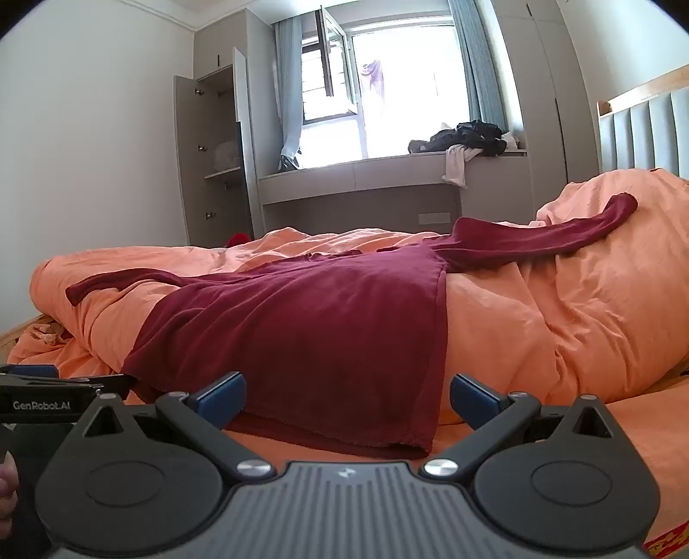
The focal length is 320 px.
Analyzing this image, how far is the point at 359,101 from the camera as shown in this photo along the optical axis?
2.390 m

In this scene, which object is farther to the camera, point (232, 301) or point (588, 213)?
point (588, 213)

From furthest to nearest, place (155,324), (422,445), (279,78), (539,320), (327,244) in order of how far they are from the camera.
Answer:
1. (279,78)
2. (327,244)
3. (155,324)
4. (539,320)
5. (422,445)

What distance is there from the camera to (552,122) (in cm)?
150.6

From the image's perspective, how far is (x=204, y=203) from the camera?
2.320 m

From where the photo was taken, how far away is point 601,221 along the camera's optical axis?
0.437m

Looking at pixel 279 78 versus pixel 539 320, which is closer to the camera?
pixel 539 320

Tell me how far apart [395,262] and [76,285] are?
677 mm

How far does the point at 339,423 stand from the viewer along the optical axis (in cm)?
29.2

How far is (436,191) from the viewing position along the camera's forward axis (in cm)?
236.6

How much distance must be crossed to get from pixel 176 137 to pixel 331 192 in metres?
1.306

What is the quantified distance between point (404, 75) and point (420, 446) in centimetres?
308.5

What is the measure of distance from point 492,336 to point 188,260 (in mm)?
1029

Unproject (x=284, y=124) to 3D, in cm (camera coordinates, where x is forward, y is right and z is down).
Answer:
(234.1, -53.3, -147.0)

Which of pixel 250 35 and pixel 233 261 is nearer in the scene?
pixel 233 261

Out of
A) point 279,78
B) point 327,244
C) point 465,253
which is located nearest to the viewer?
point 465,253

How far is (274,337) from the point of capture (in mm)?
326

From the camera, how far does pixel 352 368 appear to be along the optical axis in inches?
11.85

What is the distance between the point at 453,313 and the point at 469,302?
0.097 feet

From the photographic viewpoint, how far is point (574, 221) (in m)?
0.485

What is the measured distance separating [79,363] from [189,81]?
98.43 inches

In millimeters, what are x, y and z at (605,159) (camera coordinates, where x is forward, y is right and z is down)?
(1049, 1236, -679)

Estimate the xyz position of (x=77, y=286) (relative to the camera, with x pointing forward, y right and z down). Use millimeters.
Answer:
(514, -599, -29)
